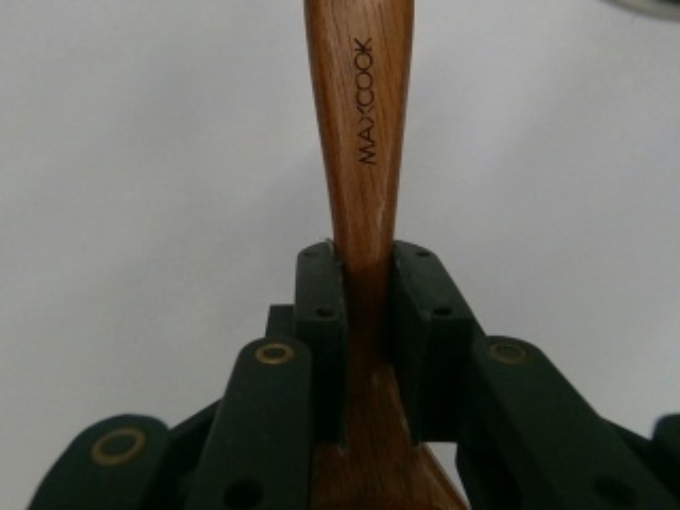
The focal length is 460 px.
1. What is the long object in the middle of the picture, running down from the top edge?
A brown wooden utensil handle
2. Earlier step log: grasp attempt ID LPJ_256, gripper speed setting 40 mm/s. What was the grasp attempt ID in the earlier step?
LPJ_256
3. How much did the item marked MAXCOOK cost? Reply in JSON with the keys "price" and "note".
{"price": null, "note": "The price can't be told from the photo."}
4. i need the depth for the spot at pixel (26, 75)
6.5 inches
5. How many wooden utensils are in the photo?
There is one wooden utensil.
